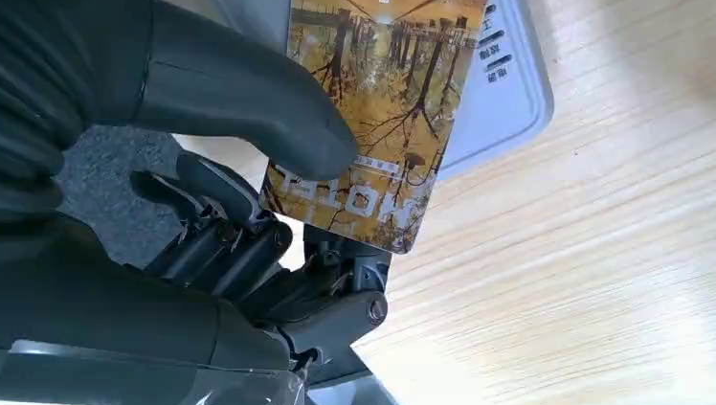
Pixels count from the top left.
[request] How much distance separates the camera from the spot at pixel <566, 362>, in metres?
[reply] 0.258
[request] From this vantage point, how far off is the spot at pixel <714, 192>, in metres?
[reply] 0.192
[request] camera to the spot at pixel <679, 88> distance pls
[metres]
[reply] 0.167
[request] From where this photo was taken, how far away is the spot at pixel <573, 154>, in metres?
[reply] 0.184
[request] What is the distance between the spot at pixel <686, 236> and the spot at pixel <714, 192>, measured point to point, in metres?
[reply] 0.025
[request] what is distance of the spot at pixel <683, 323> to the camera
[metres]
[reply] 0.235
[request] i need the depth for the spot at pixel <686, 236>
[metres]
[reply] 0.204
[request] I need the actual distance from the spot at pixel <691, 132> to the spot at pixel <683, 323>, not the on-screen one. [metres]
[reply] 0.123
